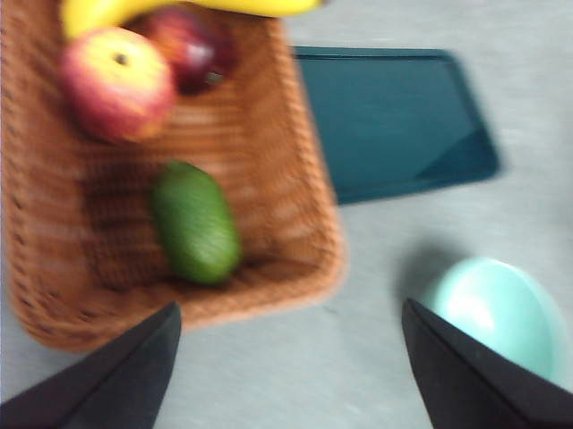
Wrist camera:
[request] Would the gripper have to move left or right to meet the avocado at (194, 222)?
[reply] left
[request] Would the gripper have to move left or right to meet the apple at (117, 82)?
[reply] left
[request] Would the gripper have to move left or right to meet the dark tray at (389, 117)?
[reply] right
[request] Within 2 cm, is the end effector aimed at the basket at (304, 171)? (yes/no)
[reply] Yes
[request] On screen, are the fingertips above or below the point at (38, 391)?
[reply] Above
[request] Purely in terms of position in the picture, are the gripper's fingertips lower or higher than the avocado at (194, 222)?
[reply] Lower
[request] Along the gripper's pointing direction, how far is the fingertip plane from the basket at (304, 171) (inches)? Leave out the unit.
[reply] 7.3
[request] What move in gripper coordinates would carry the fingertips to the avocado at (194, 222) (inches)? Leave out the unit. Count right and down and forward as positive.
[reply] (-2.5, 0.9, 5.2)
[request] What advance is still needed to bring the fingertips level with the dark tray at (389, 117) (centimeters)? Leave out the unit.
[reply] 32.4
